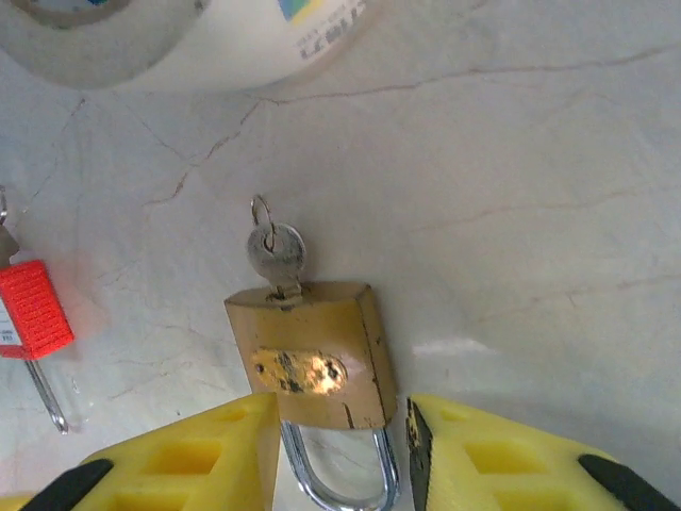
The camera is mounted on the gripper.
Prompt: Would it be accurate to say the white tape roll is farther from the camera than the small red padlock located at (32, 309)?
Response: no

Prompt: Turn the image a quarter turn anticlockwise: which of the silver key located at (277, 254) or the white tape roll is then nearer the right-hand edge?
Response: the silver key

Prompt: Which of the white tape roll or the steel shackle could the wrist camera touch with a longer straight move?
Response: the steel shackle

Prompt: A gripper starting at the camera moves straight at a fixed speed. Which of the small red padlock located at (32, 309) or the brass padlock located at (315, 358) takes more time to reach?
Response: the small red padlock

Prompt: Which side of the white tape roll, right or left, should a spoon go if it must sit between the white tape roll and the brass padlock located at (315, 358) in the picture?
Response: right

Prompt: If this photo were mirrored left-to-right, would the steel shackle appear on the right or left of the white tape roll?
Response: left

